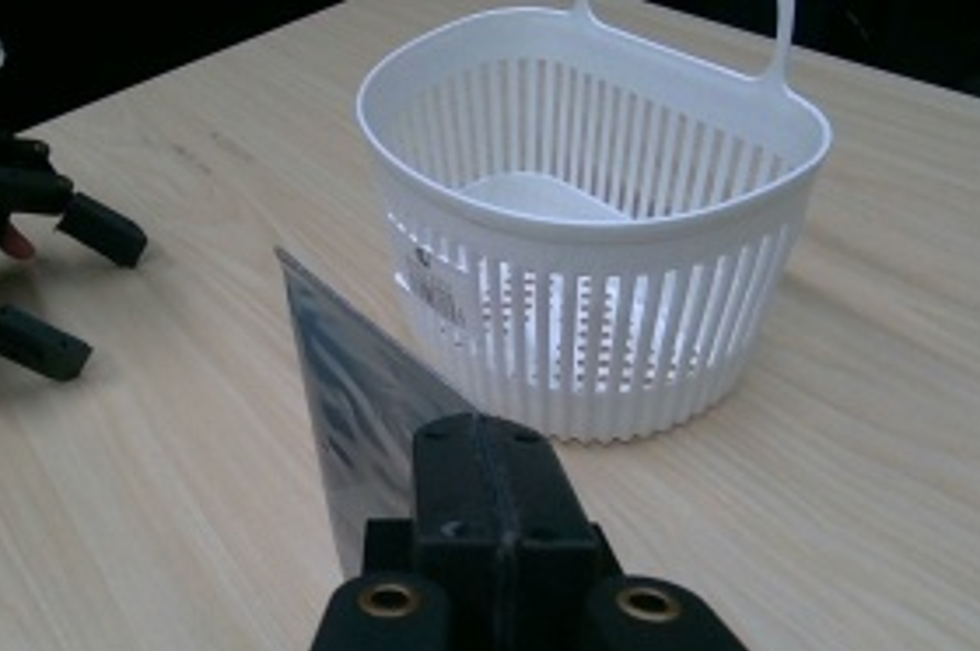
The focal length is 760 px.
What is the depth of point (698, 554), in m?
0.25
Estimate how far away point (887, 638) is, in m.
0.22
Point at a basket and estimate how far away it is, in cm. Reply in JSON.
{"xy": [596, 166], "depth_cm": 32.1}
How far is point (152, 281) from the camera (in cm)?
38.6
